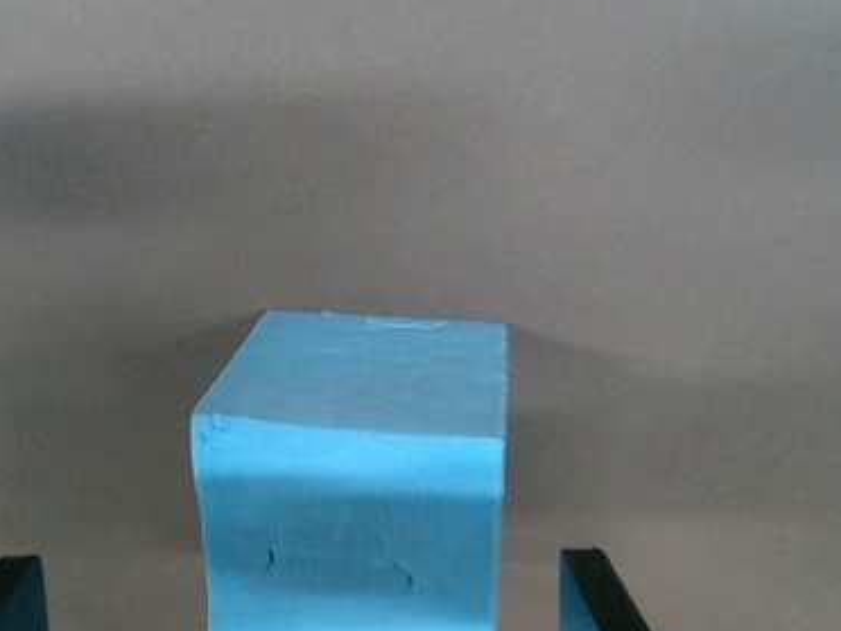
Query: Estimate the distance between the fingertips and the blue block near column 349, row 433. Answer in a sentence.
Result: The distance separating the blue block near column 349, row 433 from the fingertips is 3.2 cm.
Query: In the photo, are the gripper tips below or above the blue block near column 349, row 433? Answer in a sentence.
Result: The gripper tips appear below the blue block near column 349, row 433 in the photo.
